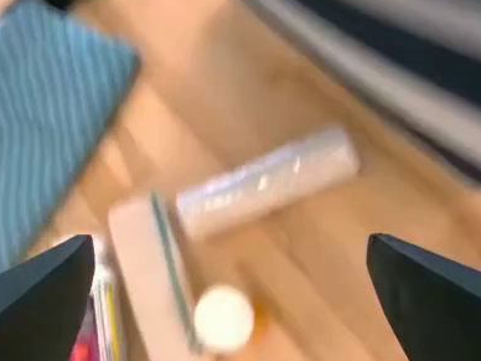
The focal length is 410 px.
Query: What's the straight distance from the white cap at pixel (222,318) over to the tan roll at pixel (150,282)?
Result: approximately 0.079 meters
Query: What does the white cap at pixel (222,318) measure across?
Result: approximately 0.046 meters
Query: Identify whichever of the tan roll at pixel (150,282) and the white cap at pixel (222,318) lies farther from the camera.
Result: the tan roll
